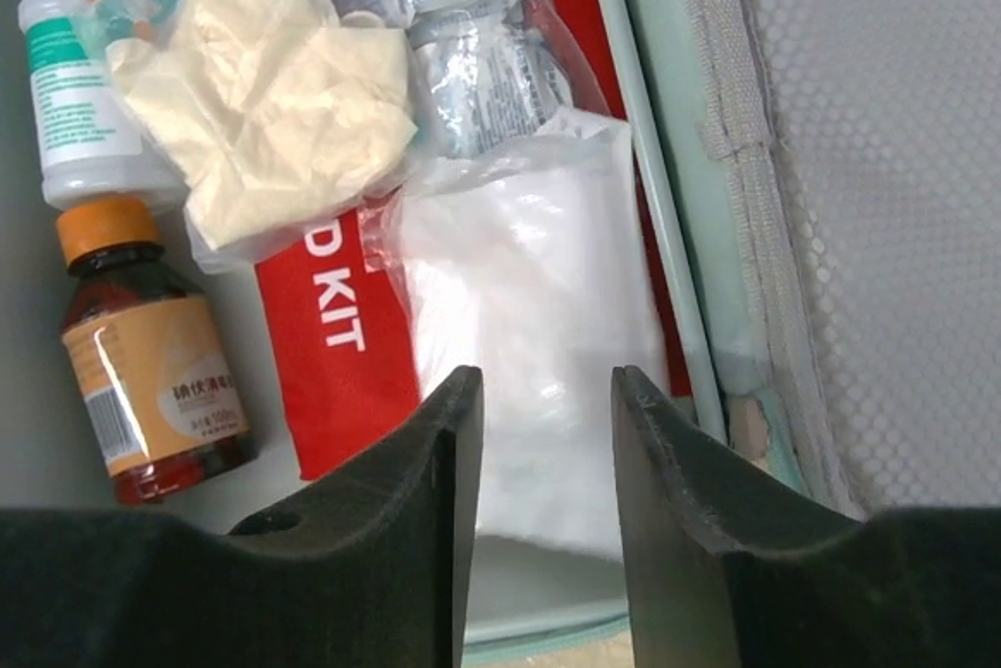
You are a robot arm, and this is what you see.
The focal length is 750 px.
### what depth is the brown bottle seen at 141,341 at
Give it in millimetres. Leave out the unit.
232

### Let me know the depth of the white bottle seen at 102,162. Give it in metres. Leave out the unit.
0.230

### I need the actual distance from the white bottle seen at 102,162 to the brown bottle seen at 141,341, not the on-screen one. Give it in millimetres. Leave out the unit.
57

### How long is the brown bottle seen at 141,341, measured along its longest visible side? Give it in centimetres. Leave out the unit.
9.6

